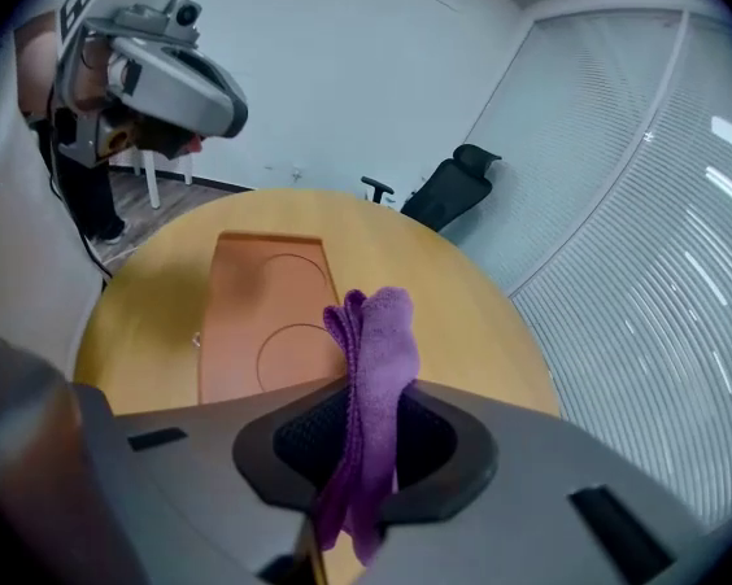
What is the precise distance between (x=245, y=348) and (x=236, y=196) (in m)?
0.424

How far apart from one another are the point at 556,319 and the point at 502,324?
1.000 ft

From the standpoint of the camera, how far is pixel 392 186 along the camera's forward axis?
1709 millimetres

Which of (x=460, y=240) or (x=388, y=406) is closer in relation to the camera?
(x=388, y=406)

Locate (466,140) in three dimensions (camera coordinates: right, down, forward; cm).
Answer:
(77.4, -117.6, 116.6)

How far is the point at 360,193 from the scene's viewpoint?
1.774 meters

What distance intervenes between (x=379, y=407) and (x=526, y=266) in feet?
3.093

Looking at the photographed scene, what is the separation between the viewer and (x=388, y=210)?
68.2cm

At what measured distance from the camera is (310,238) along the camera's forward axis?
27.4 centimetres

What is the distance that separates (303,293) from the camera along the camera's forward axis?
224 millimetres

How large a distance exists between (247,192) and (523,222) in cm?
109.4

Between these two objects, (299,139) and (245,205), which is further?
(299,139)

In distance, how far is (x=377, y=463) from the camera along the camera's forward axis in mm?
76

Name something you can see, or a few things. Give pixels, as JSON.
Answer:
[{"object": "folded purple microfibre cloth", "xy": [374, 343]}]

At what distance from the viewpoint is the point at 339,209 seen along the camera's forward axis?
1.779ft

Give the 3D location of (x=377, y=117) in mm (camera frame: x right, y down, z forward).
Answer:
(75, -1403, 1238)

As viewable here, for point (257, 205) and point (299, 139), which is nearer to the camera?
point (257, 205)

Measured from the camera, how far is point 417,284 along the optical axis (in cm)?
44.7
